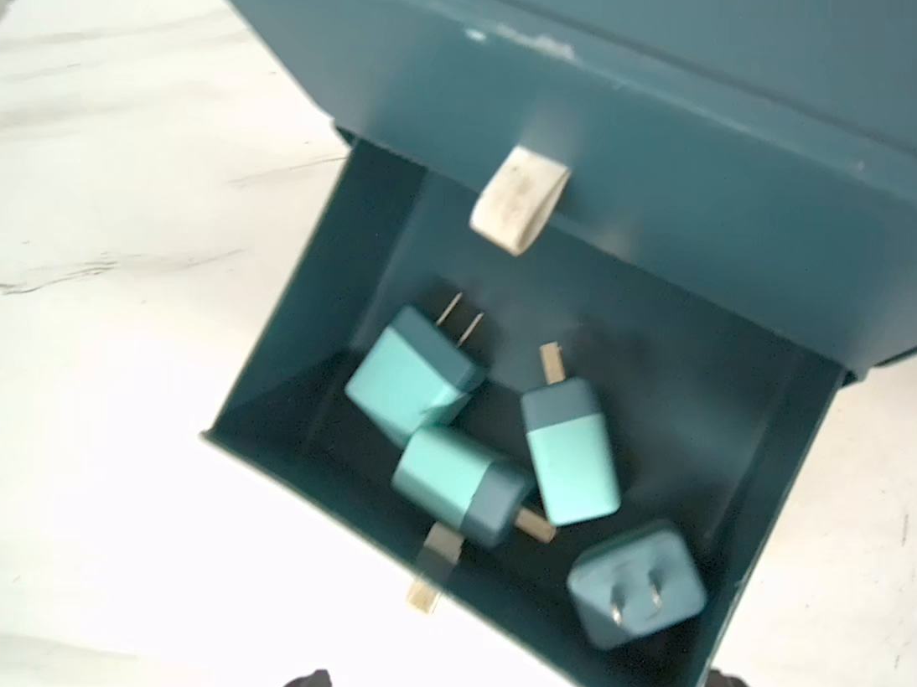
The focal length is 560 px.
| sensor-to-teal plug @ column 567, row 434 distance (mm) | 226 |
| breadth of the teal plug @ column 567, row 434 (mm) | 32 |
